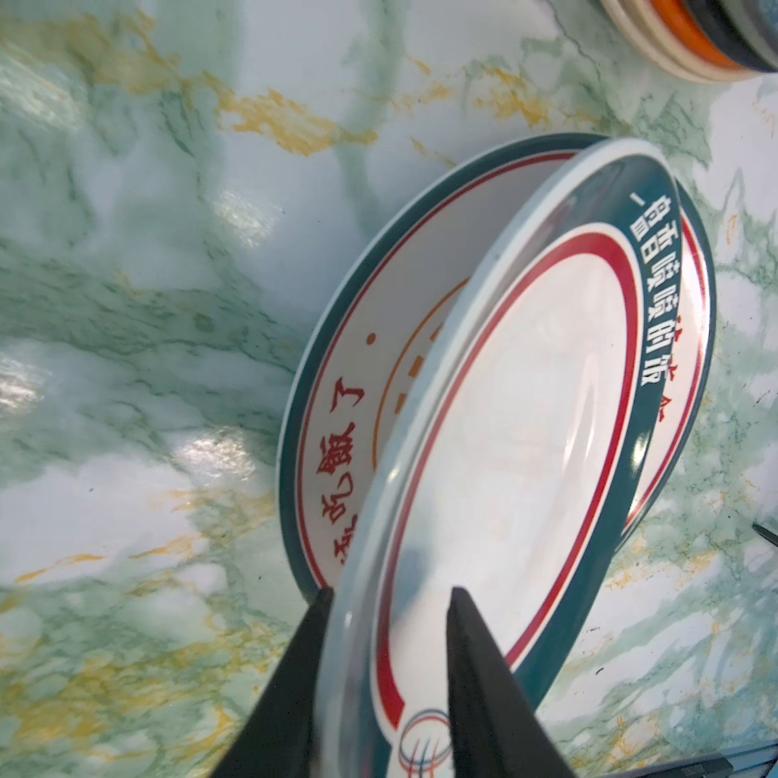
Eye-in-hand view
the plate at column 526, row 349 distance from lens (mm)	127
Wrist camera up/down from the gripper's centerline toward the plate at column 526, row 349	up
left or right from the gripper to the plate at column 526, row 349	right
